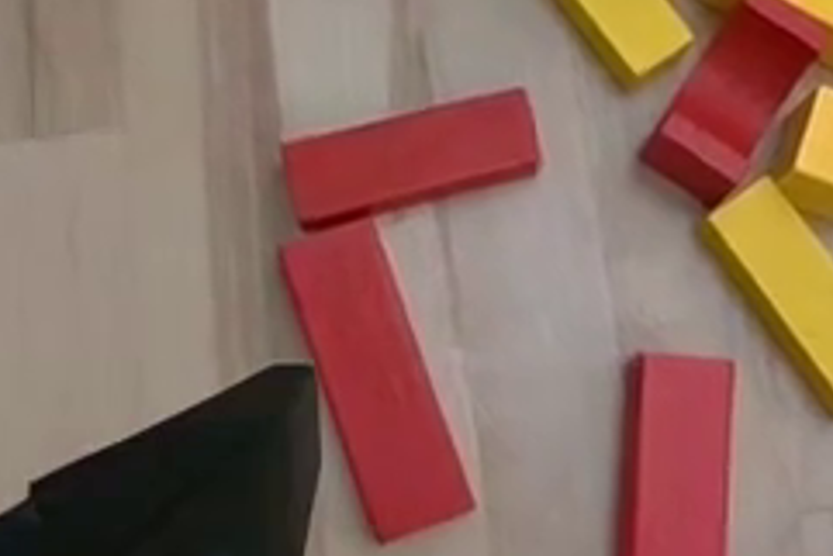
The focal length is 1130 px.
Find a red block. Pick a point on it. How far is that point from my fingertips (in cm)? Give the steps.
Where the fingertips would meet: at (646, 405), depth ≈ 10.9 cm
Red block: at (409, 478), depth ≈ 31.5 cm
Ahead = object depth - fingertip depth = 31.5 - 10.9 = 20.6 cm
Right of the fingertips ≈ -4.6 cm
Down from the fingertips ≈ 5.6 cm
Total distance = √(ahead² + right² + down²) = √(20.6² + (-4.6)² + 5.6²) = 21.8 cm
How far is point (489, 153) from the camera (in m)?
0.338
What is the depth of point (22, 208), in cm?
33.2
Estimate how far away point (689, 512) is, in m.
0.321
